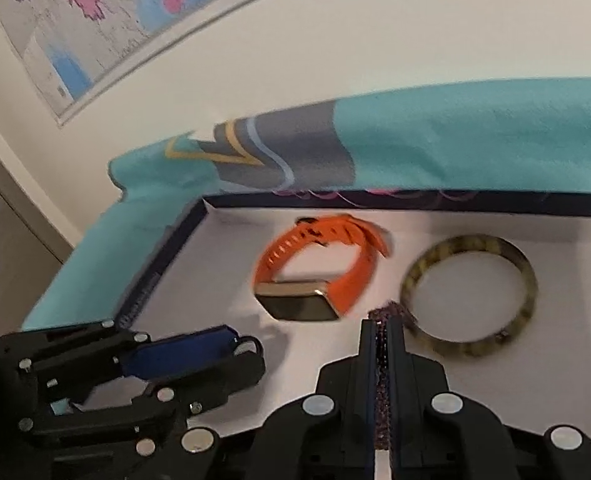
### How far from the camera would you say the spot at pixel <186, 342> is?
Estimated at 7 inches.

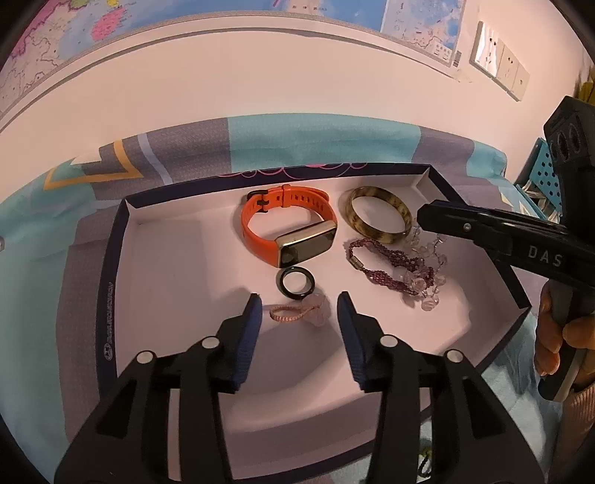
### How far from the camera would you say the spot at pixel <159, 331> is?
Estimated at 4 inches.

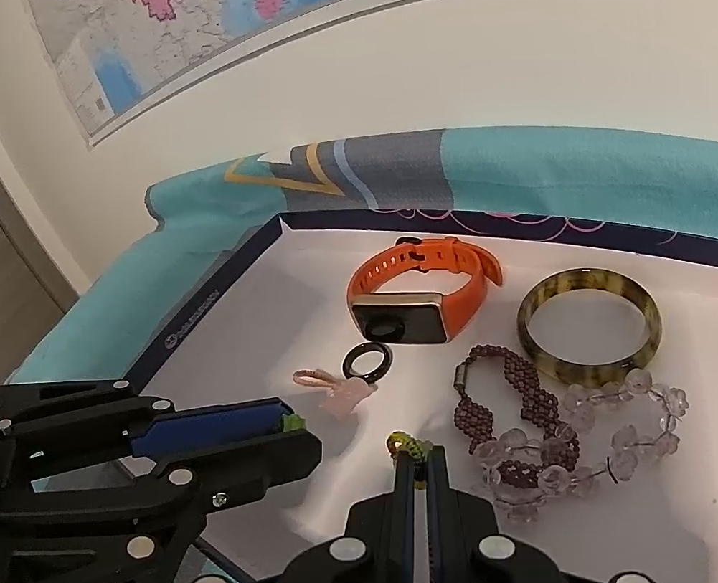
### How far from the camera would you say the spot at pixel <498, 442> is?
Estimated at 5 inches.

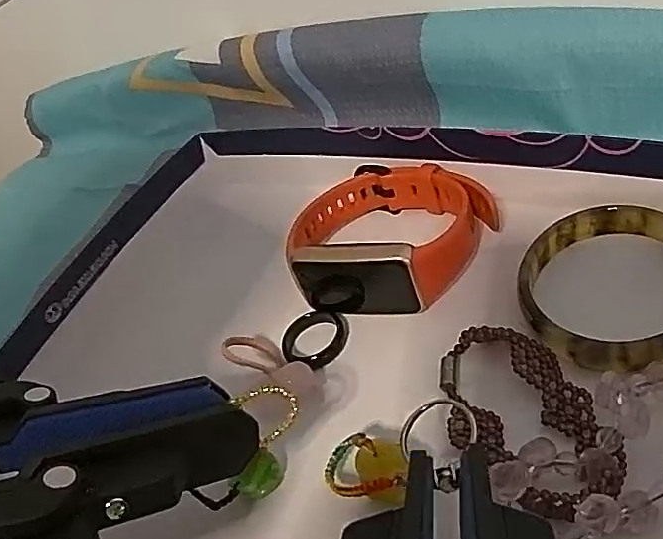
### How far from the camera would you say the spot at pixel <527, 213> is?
Estimated at 8 inches.

